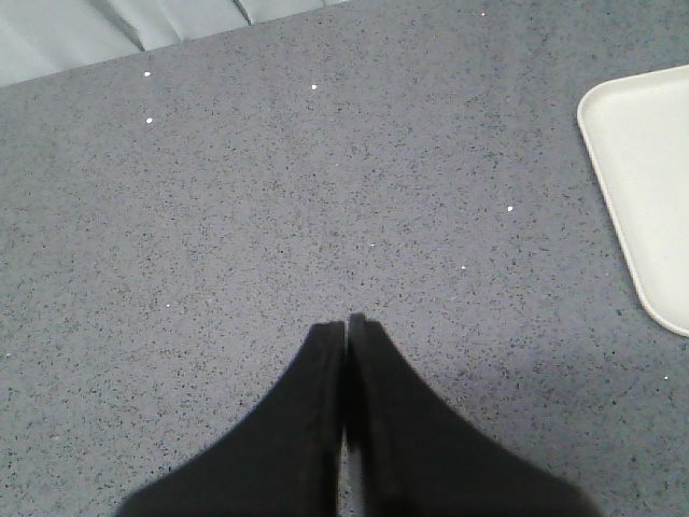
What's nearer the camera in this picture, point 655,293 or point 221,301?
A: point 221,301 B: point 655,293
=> B
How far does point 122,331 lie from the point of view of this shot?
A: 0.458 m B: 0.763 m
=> A
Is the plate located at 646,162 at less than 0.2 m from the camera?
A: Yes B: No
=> B
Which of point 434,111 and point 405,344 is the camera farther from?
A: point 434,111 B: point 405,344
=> A
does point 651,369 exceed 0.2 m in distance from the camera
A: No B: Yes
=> B
